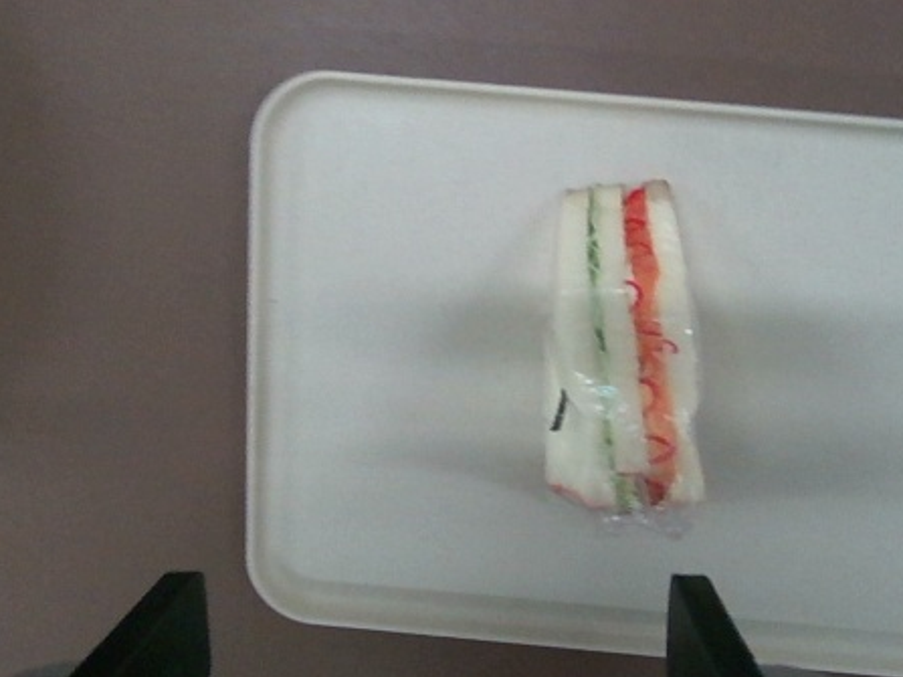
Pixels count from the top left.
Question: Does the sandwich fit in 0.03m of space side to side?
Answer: no

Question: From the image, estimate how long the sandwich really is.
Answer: around 0.142m

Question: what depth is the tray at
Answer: around 0.356m

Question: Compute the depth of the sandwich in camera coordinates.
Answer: around 0.322m

